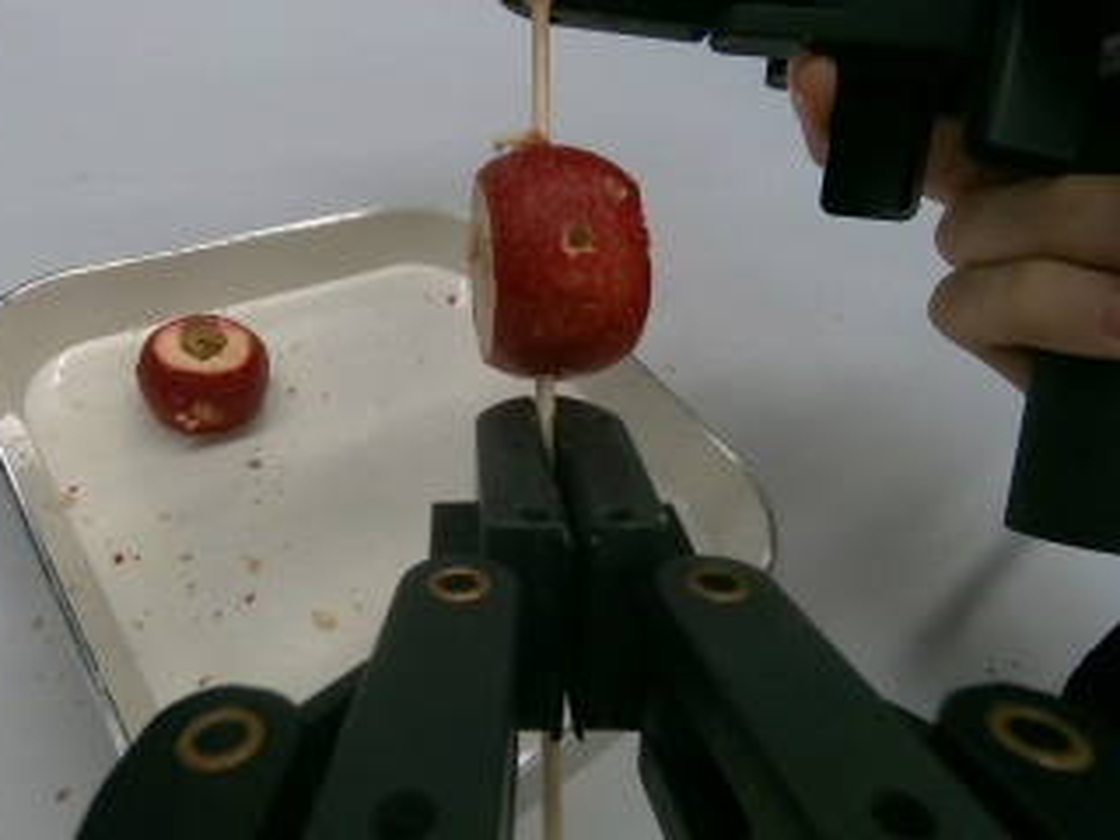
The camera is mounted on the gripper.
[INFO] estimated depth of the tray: 16.2 centimeters
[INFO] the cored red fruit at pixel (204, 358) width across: 2.8 centimeters
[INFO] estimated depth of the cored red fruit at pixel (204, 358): 17.3 centimeters
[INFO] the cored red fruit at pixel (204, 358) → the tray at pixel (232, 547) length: 4.4 centimeters
